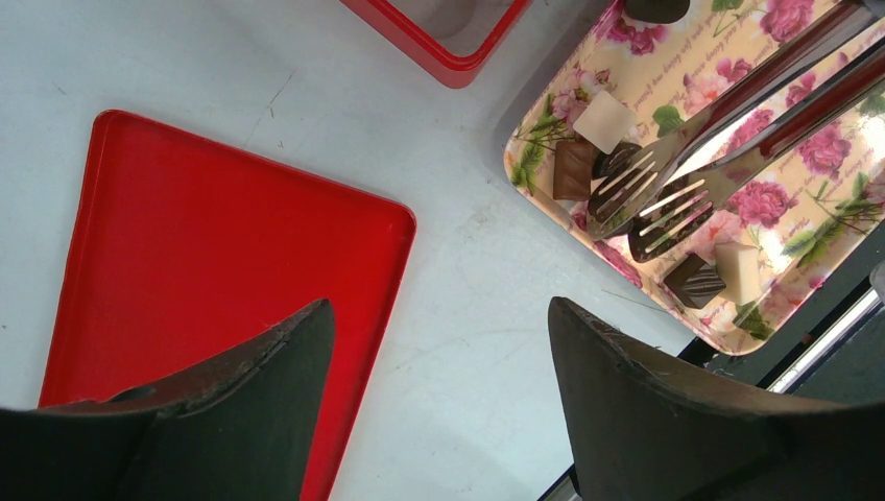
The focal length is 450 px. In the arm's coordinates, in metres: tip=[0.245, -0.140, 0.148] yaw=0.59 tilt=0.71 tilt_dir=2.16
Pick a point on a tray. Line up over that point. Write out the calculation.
Tray: at (803, 213)
Where the gripper would land: (442, 241)
Error right in the picture ≈ 0.232 m
Error up in the picture ≈ 0.018 m
Picture right, in the arm's axes = (cos(yaw), sin(yaw)) = (cos(0.59), sin(0.59)) = (0.831, 0.556)
Picture up, in the arm's axes = (-sin(yaw), cos(yaw)) = (-0.556, 0.831)
Move = error right × picture right + error up × picture up = 0.232 × (0.831, 0.556) + 0.018 × (-0.556, 0.831) = (0.183, 0.144) m
Goal = tip + move = (0.245, -0.140) + (0.183, 0.144) = (0.428, 0.004) m
Distance to move = √(0.183² + 0.144²) = 0.233 m
Already lined up (within 0.02 m)? 0.233 ≥ 0.02, so no
